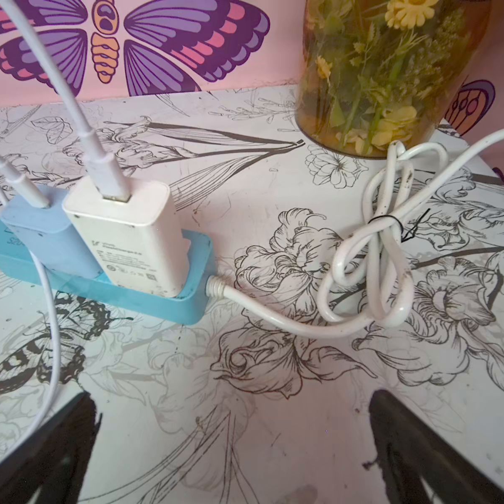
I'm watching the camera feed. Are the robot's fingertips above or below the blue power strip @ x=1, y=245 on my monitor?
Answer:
The robot's fingertips appear below the blue power strip @ x=1, y=245 in the camera image.
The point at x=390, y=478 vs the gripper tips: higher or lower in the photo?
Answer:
In the photo, the point at x=390, y=478 appears lower than the gripper tips.
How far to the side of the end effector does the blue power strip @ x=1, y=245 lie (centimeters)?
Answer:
Around 15.5 cm to the left.
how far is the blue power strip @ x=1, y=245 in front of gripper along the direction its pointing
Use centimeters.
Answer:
Estimated 10.6 cm.
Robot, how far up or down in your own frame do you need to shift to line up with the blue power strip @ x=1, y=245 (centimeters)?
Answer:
A correction of 0.4 cm up.
